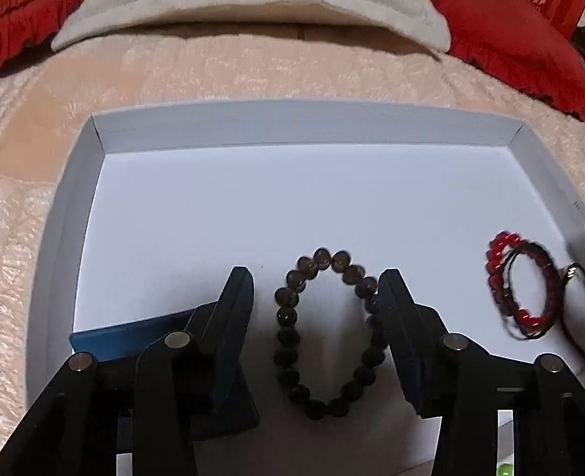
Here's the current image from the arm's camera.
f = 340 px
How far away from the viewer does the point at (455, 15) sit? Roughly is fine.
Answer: 34 centimeters
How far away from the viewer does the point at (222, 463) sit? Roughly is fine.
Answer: 11 centimeters
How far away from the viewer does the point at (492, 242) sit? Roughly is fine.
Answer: 18 centimeters
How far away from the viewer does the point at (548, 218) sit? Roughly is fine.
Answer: 21 centimeters
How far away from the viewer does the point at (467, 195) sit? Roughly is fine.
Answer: 21 centimeters
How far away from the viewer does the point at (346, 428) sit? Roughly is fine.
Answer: 13 centimeters
